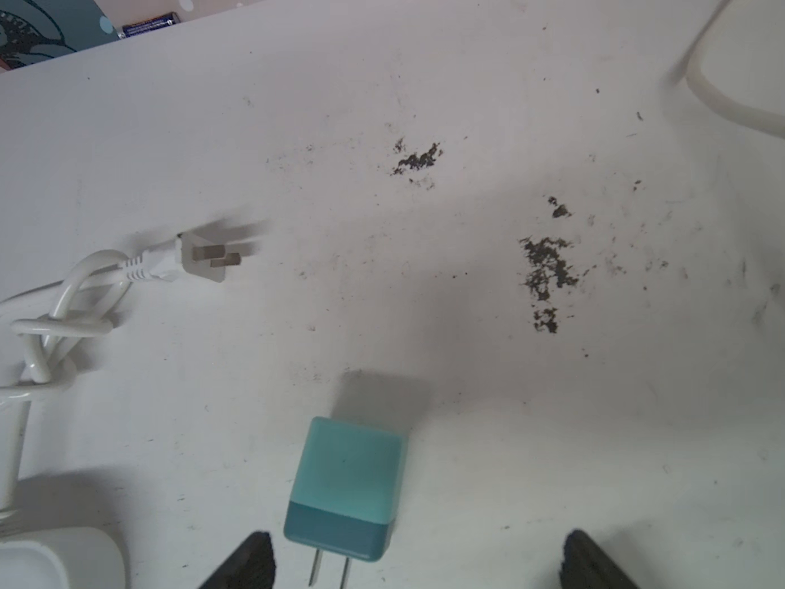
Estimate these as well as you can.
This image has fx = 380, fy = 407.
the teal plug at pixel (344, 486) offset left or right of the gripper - 1.1 inches to the left.
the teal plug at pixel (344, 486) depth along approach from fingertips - 1.9 inches.
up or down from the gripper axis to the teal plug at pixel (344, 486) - Down.
